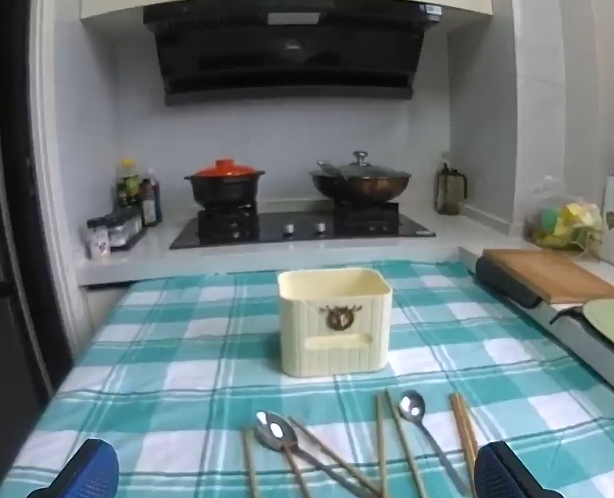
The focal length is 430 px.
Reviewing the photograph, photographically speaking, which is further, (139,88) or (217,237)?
(139,88)

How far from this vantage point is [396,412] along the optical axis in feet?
1.66

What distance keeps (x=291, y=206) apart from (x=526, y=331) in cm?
103.8

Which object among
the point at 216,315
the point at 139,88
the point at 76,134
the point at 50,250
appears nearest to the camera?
the point at 216,315

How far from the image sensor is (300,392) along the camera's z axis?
1.857ft

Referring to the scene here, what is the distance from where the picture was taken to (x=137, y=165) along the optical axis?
150.0 cm

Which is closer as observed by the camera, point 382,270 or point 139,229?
point 382,270

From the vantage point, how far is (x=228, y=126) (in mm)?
1517

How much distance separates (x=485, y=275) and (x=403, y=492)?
2.216 feet

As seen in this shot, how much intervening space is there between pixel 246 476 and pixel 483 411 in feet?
1.05

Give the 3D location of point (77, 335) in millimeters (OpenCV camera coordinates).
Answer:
(-602, 208, 987)

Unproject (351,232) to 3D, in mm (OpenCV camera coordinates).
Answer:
(130, -51, 1242)

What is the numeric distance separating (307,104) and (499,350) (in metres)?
1.16

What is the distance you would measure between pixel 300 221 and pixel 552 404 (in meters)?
1.01

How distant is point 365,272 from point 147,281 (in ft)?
1.96

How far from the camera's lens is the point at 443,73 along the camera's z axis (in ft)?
5.07

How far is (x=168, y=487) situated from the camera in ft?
1.25

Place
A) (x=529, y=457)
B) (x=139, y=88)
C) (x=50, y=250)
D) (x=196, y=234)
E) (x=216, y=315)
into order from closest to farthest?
(x=529, y=457) < (x=216, y=315) < (x=50, y=250) < (x=196, y=234) < (x=139, y=88)

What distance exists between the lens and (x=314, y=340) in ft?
1.93

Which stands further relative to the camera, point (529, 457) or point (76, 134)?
point (76, 134)

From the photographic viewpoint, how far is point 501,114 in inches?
47.74

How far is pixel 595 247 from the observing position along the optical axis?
39.62 inches

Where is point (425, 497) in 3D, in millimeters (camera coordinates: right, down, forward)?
(123, 243, 361)
